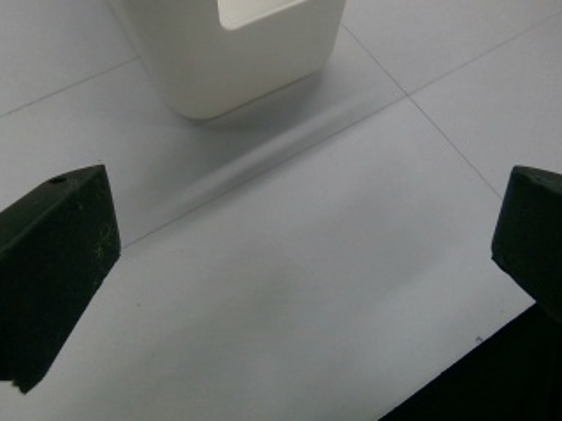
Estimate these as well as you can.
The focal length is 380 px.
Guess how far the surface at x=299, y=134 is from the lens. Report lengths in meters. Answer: approx. 0.183 m
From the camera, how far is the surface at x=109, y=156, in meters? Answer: approx. 0.177 m
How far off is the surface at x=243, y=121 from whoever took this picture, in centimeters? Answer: approx. 18.5 cm
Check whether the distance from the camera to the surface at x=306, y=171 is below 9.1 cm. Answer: no
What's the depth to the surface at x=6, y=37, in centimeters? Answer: approx. 20.5 cm
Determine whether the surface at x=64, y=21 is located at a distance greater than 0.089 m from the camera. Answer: yes
